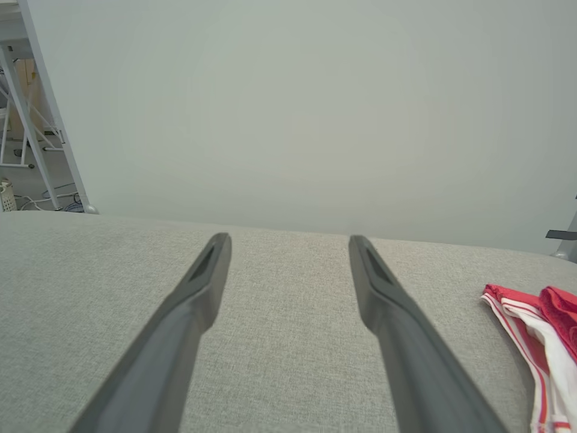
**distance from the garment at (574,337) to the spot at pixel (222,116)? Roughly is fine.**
~25 in

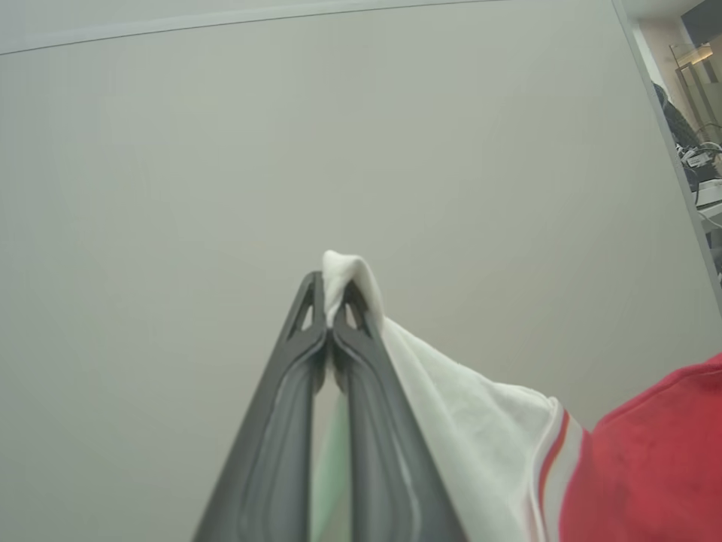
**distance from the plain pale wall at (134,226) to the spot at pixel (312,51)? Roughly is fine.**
~14 in

